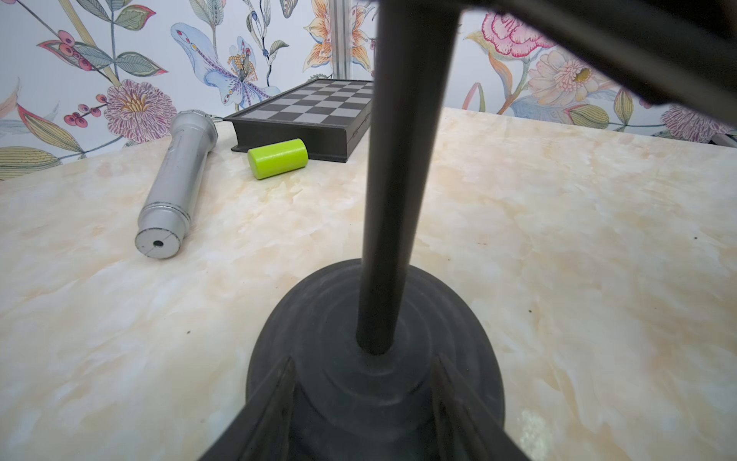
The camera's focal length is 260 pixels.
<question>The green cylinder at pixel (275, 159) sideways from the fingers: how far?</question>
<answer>left: 3.7 inches</answer>
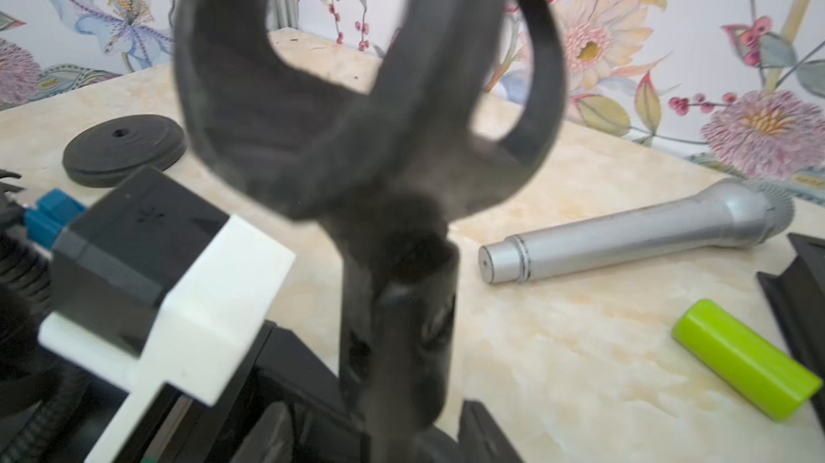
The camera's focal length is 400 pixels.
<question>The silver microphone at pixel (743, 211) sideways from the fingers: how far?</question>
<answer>right: 10.3 inches</answer>
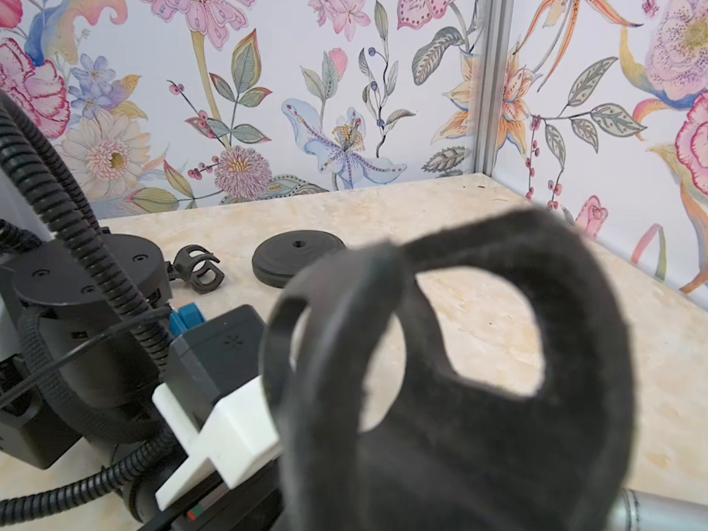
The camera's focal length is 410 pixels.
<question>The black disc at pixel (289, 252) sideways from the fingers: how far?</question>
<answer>left: 5.1 inches</answer>
